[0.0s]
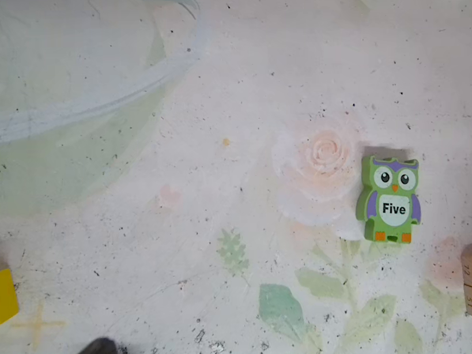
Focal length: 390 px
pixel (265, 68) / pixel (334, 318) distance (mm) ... 210
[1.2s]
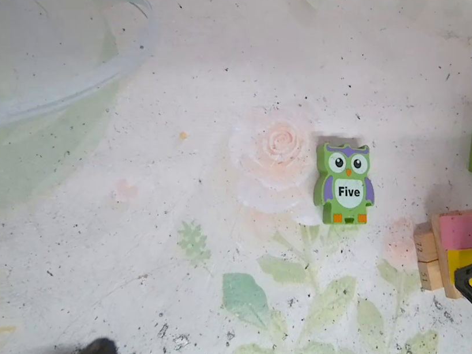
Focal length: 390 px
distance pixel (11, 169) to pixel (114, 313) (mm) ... 122
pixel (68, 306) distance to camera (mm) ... 314
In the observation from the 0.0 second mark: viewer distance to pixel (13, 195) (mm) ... 319
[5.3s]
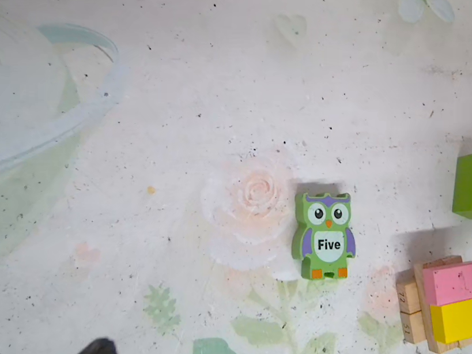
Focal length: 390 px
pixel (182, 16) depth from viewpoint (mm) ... 350
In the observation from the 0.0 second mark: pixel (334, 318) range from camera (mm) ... 332
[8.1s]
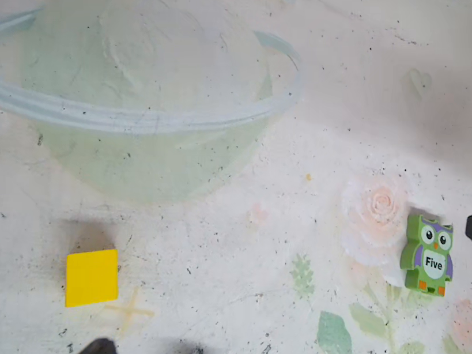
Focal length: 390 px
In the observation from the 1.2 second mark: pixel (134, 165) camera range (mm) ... 333
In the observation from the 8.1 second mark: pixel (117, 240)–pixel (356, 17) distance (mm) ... 324
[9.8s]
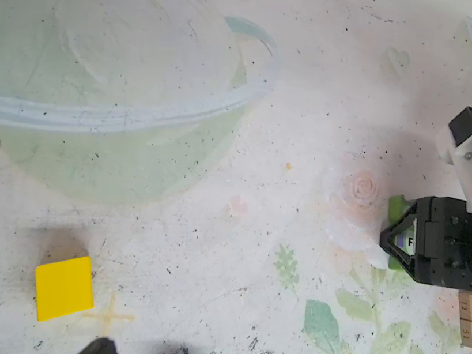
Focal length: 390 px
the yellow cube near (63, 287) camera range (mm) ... 272
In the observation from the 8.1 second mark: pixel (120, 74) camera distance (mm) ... 335
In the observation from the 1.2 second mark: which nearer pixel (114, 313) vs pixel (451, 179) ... pixel (114, 313)
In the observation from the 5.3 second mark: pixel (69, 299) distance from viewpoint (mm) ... 307
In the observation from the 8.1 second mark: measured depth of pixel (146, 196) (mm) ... 326
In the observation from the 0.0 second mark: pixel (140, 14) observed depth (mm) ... 331
